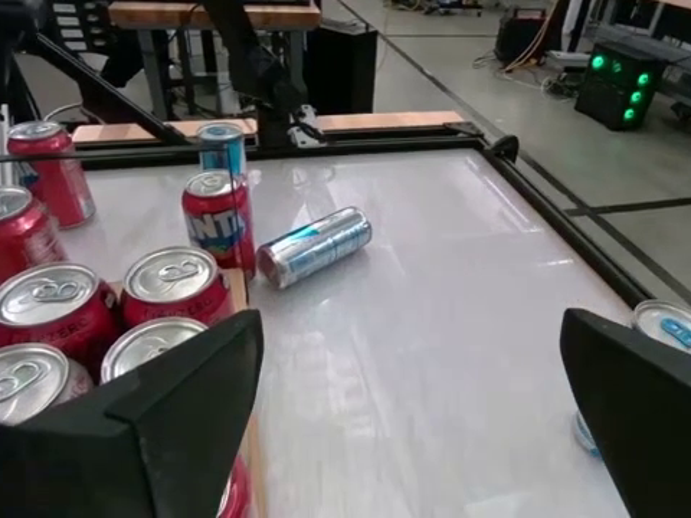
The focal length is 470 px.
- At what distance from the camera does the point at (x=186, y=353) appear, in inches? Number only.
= 3.2
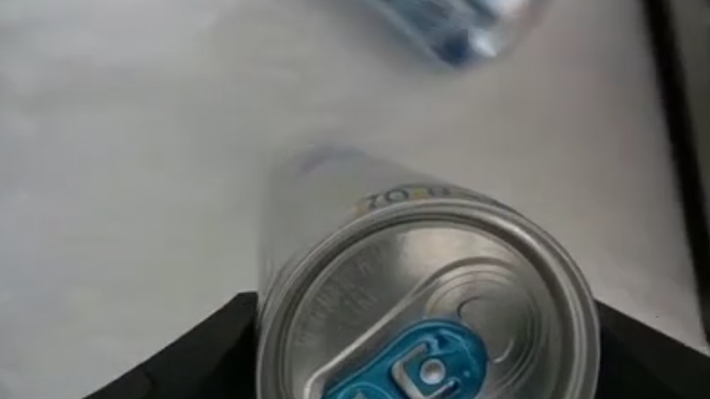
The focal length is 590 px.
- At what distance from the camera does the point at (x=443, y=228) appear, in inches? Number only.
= 3.4
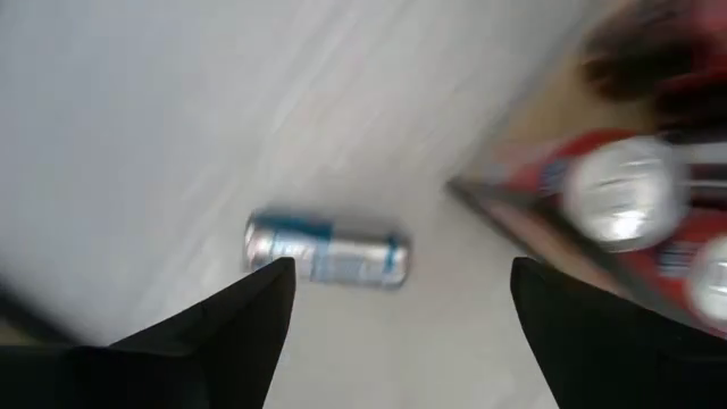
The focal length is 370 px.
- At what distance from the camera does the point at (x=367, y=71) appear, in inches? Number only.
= 13.2
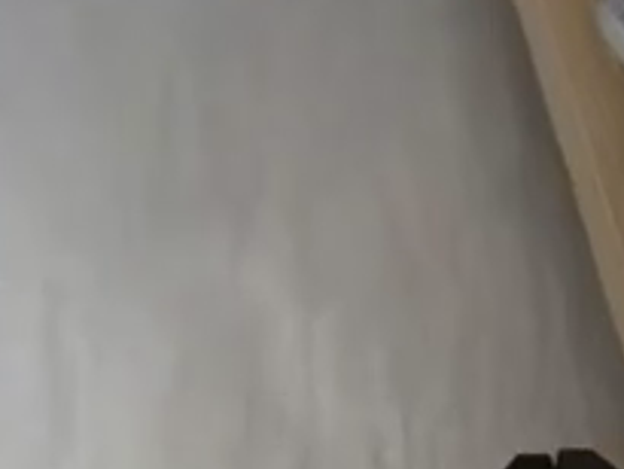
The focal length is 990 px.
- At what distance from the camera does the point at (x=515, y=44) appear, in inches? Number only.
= 12.9
